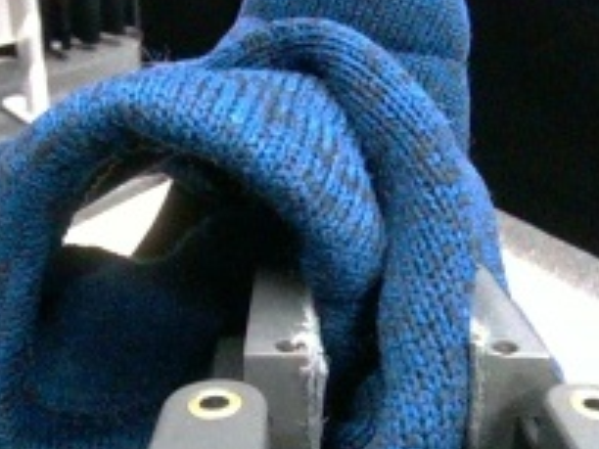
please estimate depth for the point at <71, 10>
about 2295 mm

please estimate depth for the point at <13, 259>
about 91 mm

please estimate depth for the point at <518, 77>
about 1290 mm

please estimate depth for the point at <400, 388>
about 78 mm

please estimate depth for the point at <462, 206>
about 87 mm

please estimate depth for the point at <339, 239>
about 84 mm

